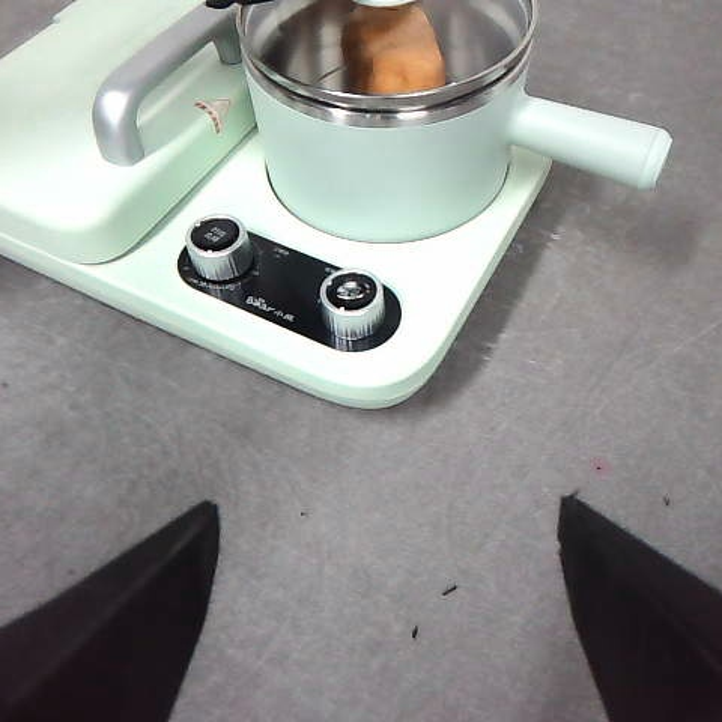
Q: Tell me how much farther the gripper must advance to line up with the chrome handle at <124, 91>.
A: The chrome handle at <124, 91> is 287 millimetres ahead.
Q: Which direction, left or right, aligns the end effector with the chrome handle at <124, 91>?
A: Confirmed: left.
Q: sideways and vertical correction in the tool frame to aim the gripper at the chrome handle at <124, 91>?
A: Go 139 millimetres left and 74 millimetres up.
